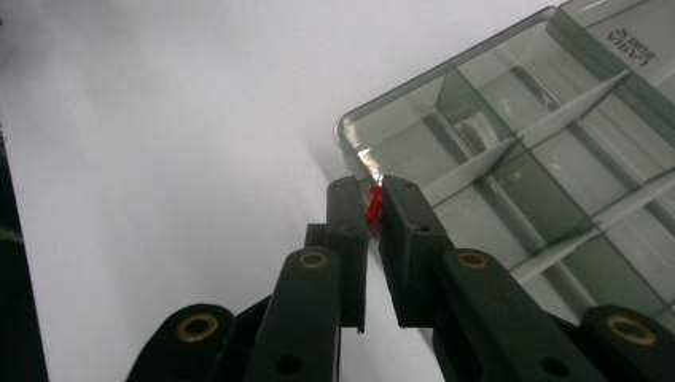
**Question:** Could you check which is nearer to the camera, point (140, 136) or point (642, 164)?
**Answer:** Point (642, 164)

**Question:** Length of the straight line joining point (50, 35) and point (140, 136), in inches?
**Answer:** 4.7 inches

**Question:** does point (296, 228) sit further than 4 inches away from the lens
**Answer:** Yes

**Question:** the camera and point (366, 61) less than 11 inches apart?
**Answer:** Yes

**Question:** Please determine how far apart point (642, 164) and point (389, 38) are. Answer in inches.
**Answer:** 6.3 inches

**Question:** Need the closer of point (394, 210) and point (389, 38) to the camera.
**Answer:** Point (394, 210)

